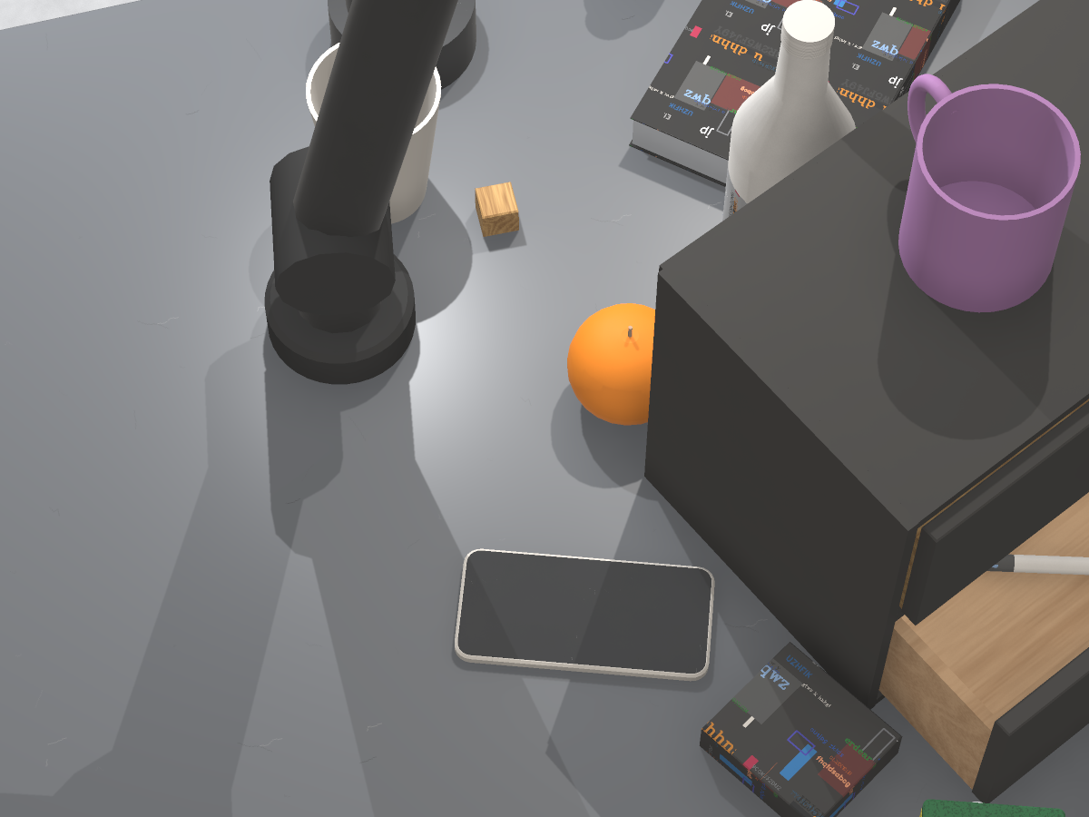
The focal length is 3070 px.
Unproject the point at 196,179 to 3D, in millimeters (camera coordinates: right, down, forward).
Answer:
(-234, -154, 2066)

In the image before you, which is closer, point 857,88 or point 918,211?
point 918,211

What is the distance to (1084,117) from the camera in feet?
5.886

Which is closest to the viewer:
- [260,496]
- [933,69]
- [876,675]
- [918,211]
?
[918,211]

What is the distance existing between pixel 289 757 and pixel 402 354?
287 mm

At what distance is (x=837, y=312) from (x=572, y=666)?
0.991ft

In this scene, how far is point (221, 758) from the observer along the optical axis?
1.862 meters

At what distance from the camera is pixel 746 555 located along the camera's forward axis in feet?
6.192

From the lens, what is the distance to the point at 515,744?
1.867 metres

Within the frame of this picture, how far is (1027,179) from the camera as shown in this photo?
1.745 metres

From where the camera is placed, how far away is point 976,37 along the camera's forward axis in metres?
2.125

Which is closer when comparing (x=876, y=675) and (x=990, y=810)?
(x=990, y=810)

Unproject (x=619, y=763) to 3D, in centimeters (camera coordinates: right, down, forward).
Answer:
(4.5, 21.5, 186.1)

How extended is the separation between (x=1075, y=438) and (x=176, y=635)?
57.2cm

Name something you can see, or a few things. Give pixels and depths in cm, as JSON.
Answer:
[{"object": "box", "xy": [799, 738], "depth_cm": 183.9}, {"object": "phone", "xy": [585, 615], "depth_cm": 190.0}]

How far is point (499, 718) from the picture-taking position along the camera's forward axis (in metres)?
1.875

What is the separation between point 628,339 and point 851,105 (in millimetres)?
259

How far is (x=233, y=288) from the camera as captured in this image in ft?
6.641
